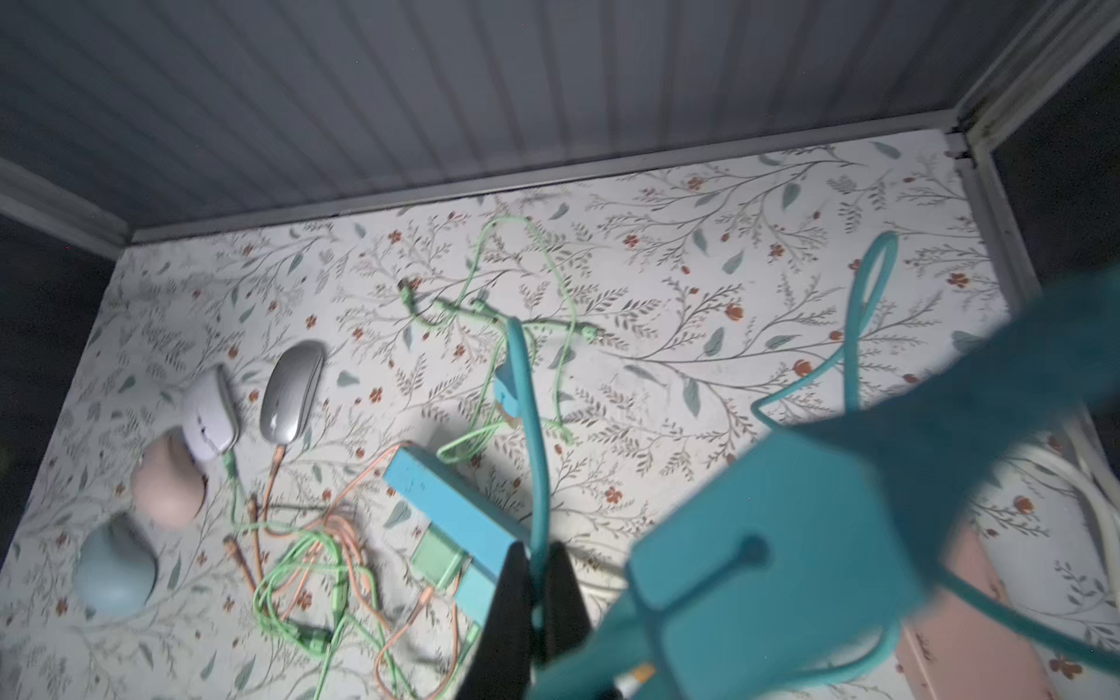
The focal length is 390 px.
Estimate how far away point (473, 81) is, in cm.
39.6
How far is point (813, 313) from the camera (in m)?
0.37
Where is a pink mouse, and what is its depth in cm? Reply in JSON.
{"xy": [169, 487], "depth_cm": 43.8}
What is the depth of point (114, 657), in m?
0.42
